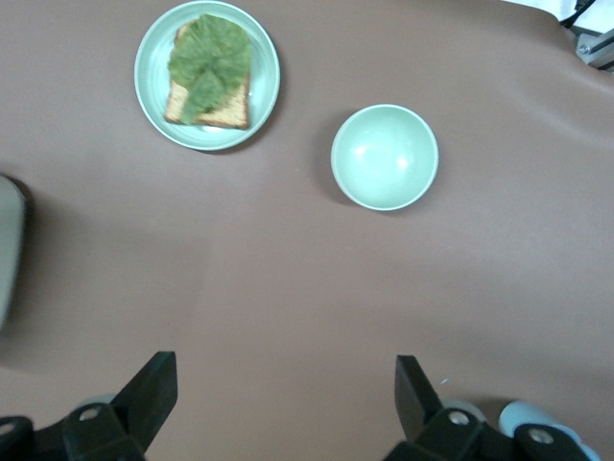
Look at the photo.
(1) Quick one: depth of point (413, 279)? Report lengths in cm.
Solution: 54.4 cm.
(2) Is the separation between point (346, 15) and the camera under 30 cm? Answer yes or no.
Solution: No.
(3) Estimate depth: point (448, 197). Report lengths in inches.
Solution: 21.0 in.
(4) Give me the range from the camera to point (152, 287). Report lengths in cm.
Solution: 55.6 cm.
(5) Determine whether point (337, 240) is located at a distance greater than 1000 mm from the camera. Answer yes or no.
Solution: No.
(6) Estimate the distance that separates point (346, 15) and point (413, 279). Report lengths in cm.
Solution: 38.7 cm.
